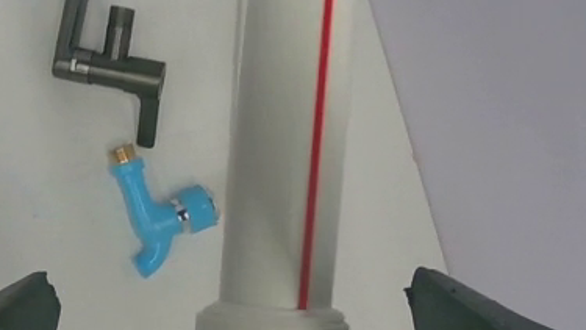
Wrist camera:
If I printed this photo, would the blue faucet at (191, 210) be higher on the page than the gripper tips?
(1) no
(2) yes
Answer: (2) yes
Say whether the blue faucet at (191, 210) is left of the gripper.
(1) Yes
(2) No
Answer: (1) Yes
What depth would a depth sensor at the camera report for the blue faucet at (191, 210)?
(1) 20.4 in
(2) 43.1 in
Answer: (1) 20.4 in
